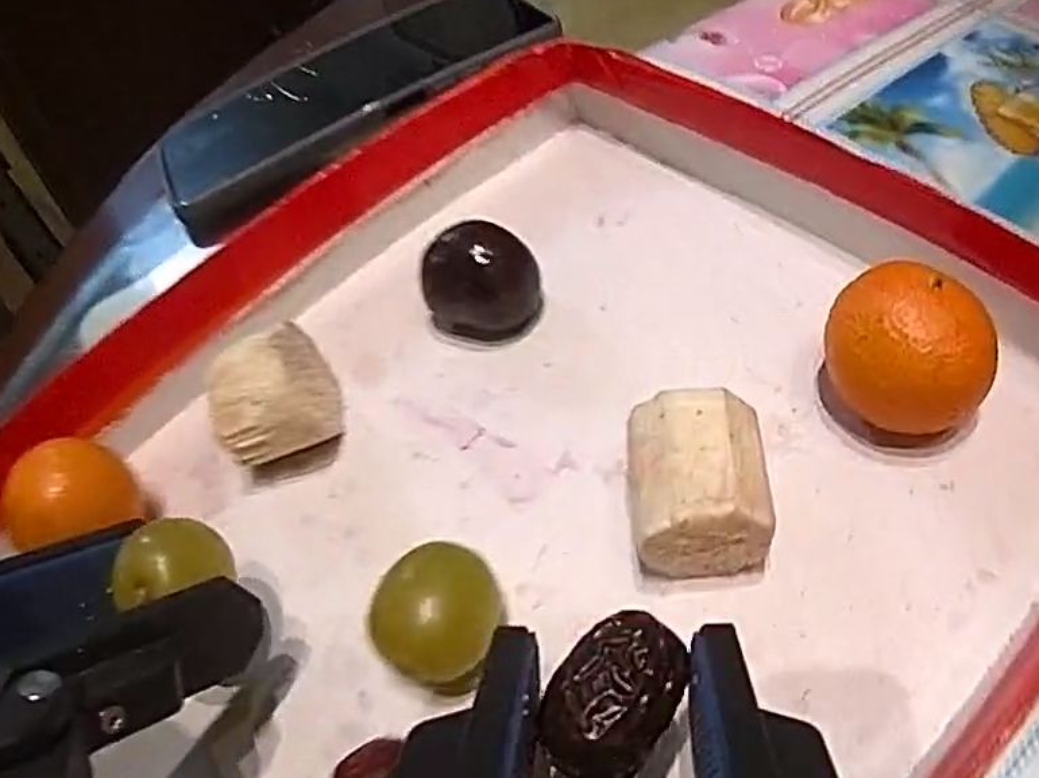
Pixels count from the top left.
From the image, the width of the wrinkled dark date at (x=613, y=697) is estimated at 18 mm.
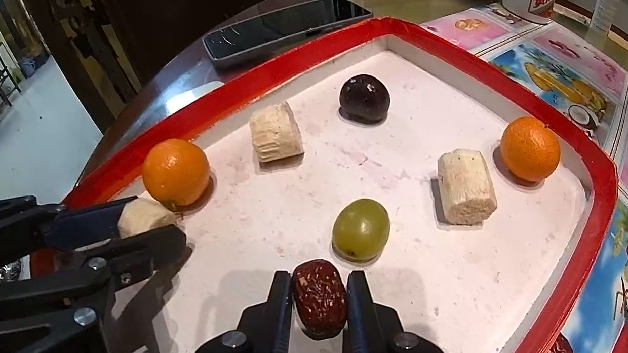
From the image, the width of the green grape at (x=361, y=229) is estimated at 23 mm.
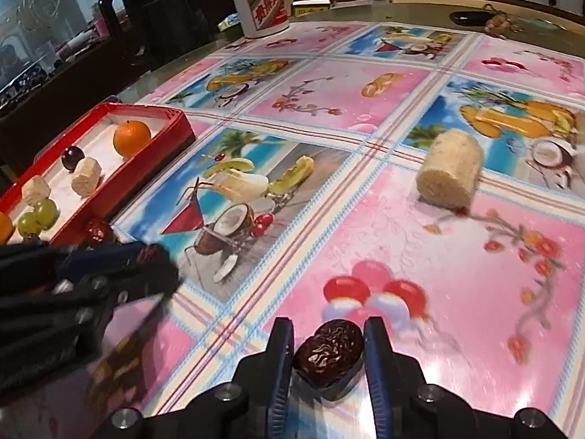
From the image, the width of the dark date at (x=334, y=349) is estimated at 17 mm.
